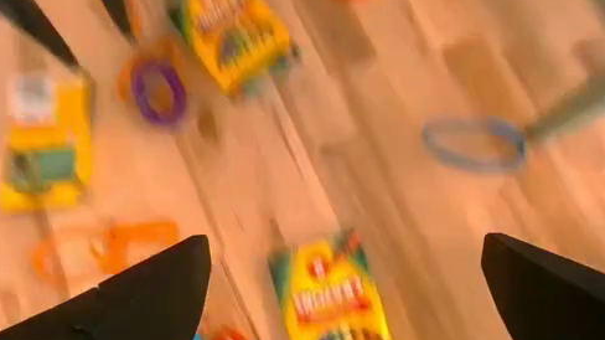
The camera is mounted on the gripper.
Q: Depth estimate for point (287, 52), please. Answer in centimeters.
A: ~33.9 cm.
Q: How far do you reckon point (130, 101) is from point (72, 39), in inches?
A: ~3.5 in.
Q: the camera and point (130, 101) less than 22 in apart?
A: Yep.
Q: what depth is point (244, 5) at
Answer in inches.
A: ~13.5 in.
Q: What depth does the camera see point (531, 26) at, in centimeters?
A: ~31.3 cm.
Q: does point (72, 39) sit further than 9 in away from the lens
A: Yep.
